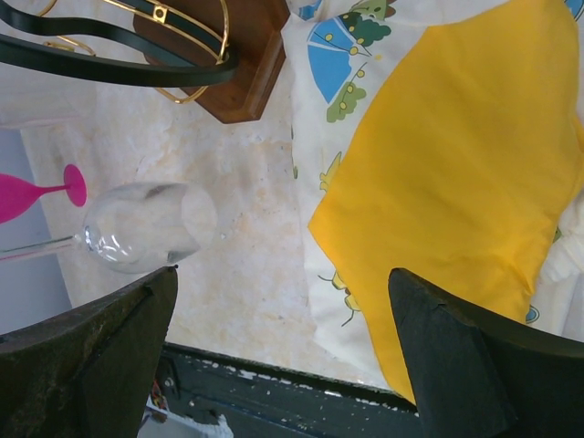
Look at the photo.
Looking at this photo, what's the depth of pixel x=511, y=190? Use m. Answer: 0.211 meters, roughly.
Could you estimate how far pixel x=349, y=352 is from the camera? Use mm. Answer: I'd say 312 millimeters.
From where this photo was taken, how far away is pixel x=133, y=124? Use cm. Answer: About 48.1 centimeters.
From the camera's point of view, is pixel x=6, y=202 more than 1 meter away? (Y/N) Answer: N.
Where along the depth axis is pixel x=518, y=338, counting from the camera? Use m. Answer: It's about 0.076 meters away.
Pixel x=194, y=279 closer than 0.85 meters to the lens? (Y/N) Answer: Y.
